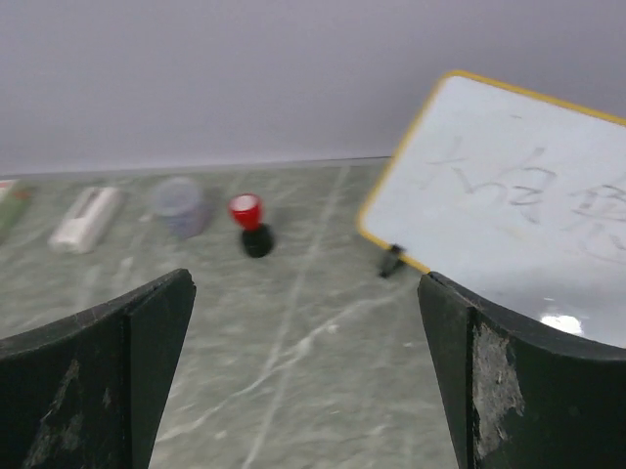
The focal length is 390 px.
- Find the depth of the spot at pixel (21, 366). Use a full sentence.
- The estimated depth of the spot at pixel (21, 366) from the camera is 6.5cm.
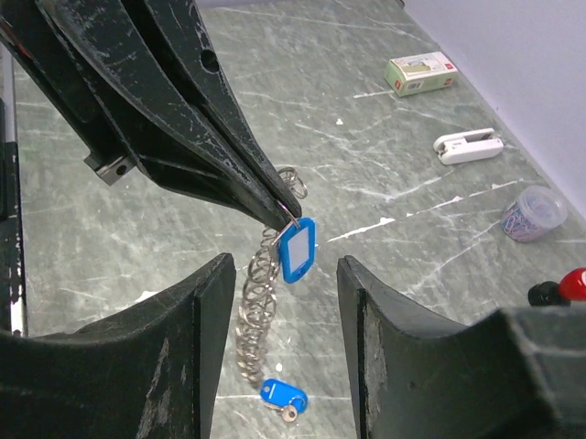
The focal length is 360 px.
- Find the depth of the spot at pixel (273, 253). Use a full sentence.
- The estimated depth of the spot at pixel (273, 253) from the camera is 17.6cm.
